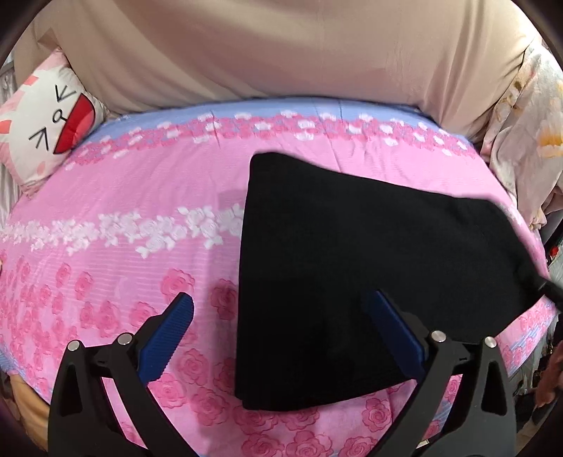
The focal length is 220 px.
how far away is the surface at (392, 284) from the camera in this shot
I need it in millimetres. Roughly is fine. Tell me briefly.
It's roughly 162 millimeters from the lens.

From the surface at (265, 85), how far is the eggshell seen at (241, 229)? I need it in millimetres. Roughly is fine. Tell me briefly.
No eggshell in view, so I can't say.

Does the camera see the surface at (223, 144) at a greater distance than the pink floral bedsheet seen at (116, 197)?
yes

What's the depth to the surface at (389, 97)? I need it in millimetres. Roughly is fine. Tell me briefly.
436 millimeters or so.

